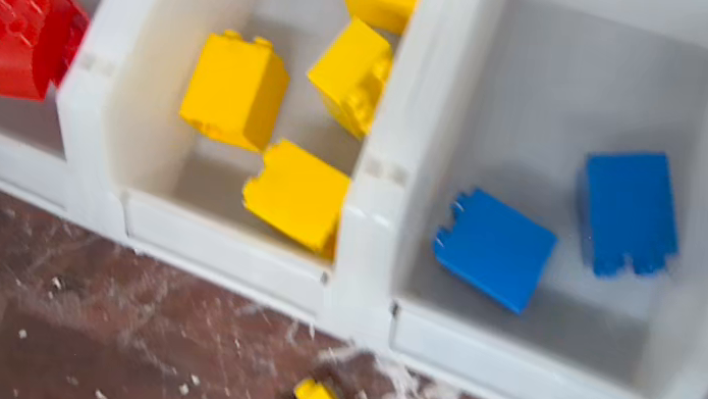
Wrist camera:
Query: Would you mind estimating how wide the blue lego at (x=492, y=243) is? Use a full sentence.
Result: The span of the blue lego at (x=492, y=243) from edge to edge is 4.0 cm.
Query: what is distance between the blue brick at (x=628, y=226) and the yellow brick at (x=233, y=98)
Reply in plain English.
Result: Straight-line distance, the blue brick at (x=628, y=226) to the yellow brick at (x=233, y=98): 17.2 cm.
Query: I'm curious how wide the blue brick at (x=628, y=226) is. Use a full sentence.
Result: Edge to edge, the blue brick at (x=628, y=226) spans 3.6 cm.
